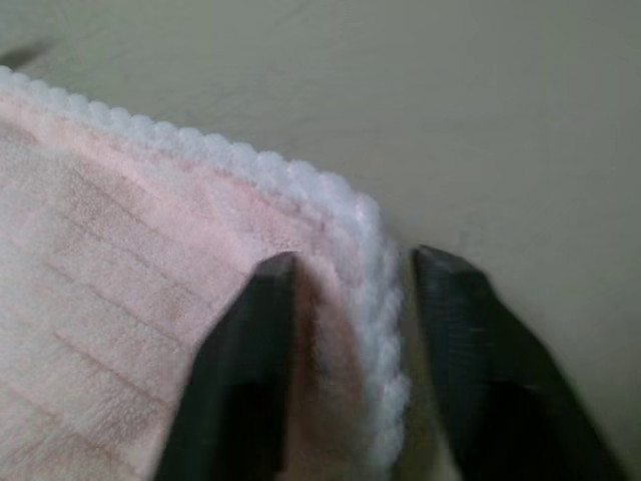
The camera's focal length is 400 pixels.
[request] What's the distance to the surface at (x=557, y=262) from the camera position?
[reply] 11.3 centimetres
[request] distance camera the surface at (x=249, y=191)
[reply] 10.7 centimetres
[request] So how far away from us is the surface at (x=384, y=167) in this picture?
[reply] 13.8 centimetres
